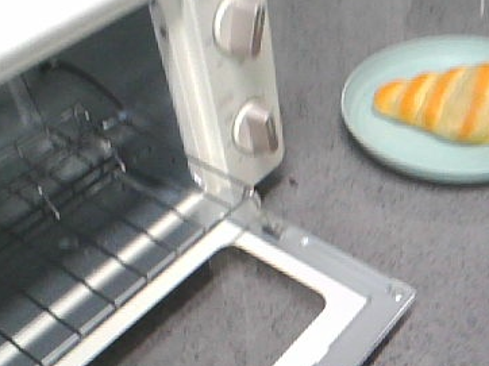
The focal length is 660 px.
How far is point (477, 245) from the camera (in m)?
0.480
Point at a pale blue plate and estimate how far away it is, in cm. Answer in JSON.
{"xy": [409, 150], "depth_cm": 55.4}
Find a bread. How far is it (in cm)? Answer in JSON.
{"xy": [466, 103], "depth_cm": 54.2}
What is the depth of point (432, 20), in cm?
71.7
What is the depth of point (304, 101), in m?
0.620
